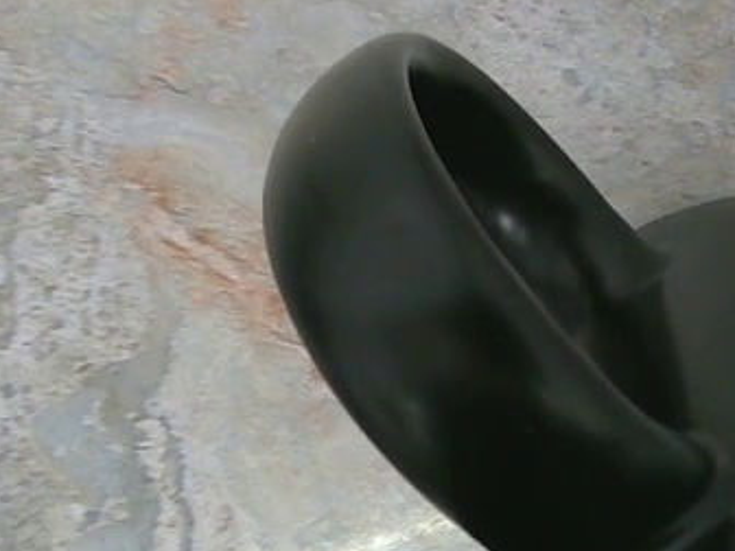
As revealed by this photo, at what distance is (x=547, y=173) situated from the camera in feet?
0.362

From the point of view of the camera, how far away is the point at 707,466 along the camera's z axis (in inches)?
2.47

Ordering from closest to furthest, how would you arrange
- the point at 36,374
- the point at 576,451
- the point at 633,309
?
1. the point at 576,451
2. the point at 633,309
3. the point at 36,374

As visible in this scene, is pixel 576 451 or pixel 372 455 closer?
pixel 576 451

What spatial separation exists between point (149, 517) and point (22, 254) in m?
0.053

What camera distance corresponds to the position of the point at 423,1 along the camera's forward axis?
0.145m

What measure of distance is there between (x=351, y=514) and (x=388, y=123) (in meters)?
0.110

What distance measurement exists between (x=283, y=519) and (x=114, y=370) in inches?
1.63

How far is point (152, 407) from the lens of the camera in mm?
163

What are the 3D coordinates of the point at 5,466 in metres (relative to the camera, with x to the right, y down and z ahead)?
(-0.068, 0.036, 0.169)

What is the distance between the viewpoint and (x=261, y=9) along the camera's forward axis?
0.493 ft

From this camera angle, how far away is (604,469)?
0.059 meters

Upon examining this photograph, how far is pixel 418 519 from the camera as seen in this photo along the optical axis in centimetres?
15.7

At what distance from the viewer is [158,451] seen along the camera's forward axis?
0.164 metres

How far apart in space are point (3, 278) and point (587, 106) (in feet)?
0.357

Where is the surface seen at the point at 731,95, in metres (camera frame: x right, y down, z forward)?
(0.061, -0.030, 0.138)

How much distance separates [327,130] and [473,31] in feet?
0.283

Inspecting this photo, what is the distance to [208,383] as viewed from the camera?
0.160m

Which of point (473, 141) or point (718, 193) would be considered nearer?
point (473, 141)

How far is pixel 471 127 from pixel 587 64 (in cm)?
4.9

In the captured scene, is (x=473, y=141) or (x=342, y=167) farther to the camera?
(x=473, y=141)

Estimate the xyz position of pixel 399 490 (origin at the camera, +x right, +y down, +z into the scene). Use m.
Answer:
(0.006, 0.040, 0.157)

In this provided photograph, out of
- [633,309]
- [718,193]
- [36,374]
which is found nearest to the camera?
[633,309]
